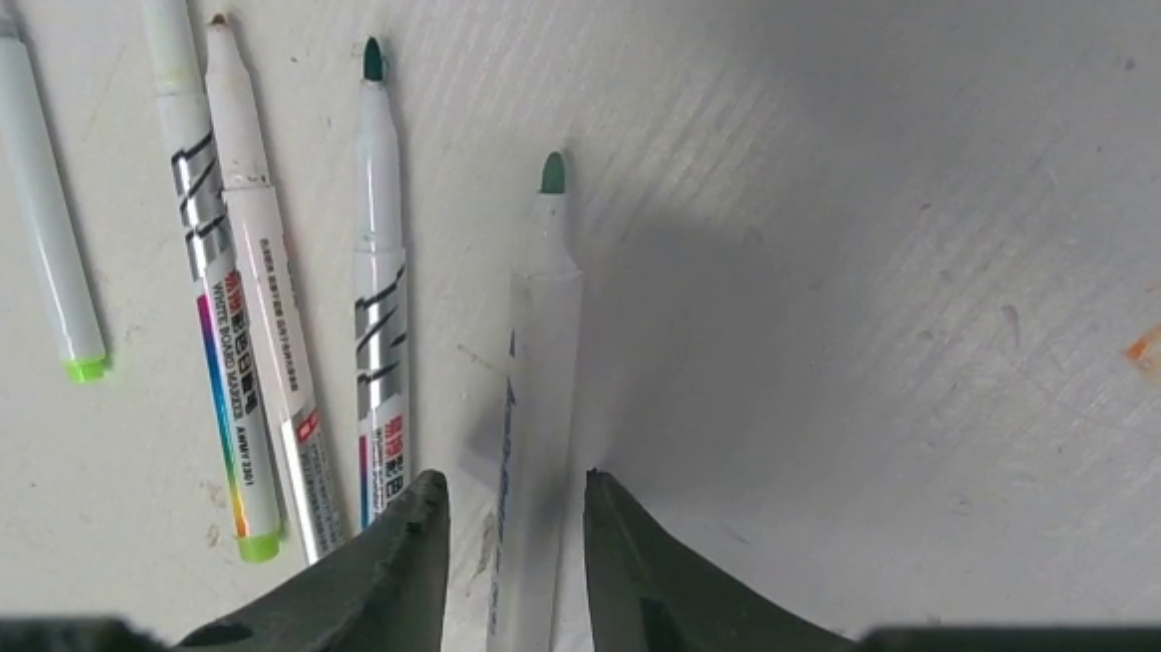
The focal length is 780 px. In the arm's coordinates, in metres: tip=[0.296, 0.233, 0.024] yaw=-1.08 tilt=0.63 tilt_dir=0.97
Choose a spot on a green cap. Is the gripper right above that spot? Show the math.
Green cap: at (90, 369)
Spot straight below the gripper: (518, 488)
Gap right in the image ≈ -0.104 m
Gap up in the image ≈ 0.013 m
Image right, in the arm's axes = (cos(yaw), sin(yaw)) = (cos(-1.08), sin(-1.08)) = (0.471, -0.882)
Image up, in the arm's axes = (-sin(yaw), cos(yaw)) = (0.882, 0.471)
Move = gap right × image right + gap up × image up = -0.104 × (0.471, -0.882) + 0.013 × (0.882, 0.471) = (-0.038, 0.098) m
Target = tip + move = (0.296, 0.233) + (-0.038, 0.098) = (0.258, 0.331) m
Length of the move = √((-0.038)² + 0.098²) = 0.105 m
Lined up (within 0.02 m)? 0.105 ≥ 0.02, so no
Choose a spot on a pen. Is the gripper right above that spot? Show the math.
Pen: at (178, 86)
Spot straight below the gripper: (518, 488)
Gap right in the image ≈ -0.068 m
Gap up in the image ≈ 0.073 m
Image right, in the arm's axes = (cos(yaw), sin(yaw)) = (cos(-1.08), sin(-1.08)) = (0.471, -0.882)
Image up, in the arm's axes = (-sin(yaw), cos(yaw)) = (0.882, 0.471)
Move = gap right × image right + gap up × image up = -0.068 × (0.471, -0.882) + 0.073 × (0.882, 0.471) = (0.032, 0.094) m
Target = tip + move = (0.296, 0.233) + (0.032, 0.094) = (0.328, 0.327) m
Length of the move = √(0.032² + 0.094²) = 0.099 m
Lined up (within 0.02 m)? 0.099 ≥ 0.02, so no
